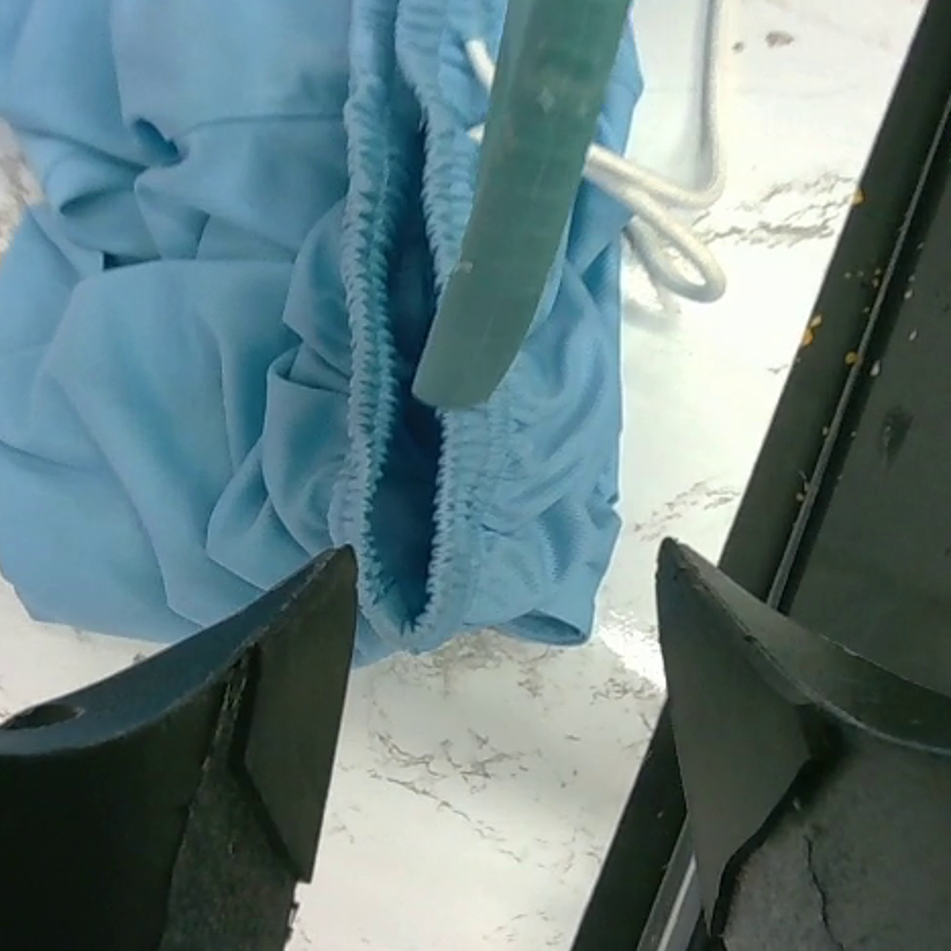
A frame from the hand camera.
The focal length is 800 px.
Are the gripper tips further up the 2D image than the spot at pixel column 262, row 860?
yes

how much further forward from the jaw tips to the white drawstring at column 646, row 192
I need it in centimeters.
13.5 cm

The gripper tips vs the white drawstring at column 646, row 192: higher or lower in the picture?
lower

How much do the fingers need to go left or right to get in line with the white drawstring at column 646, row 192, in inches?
right: 1.6 in

